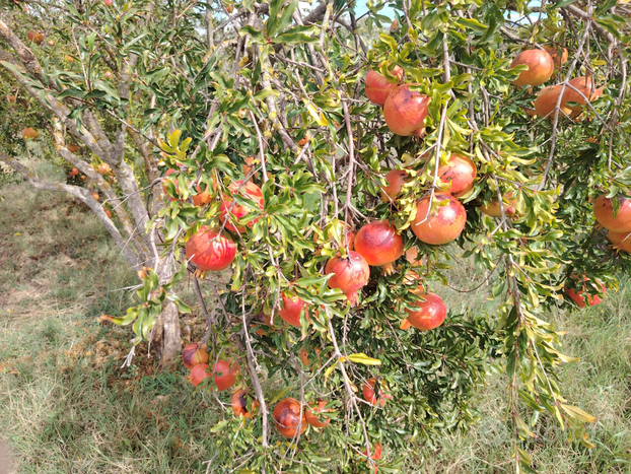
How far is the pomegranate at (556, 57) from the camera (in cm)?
153.5
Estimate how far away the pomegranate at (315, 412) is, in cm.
124.7
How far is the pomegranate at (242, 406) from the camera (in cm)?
137.0
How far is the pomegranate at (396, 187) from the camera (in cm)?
93.8
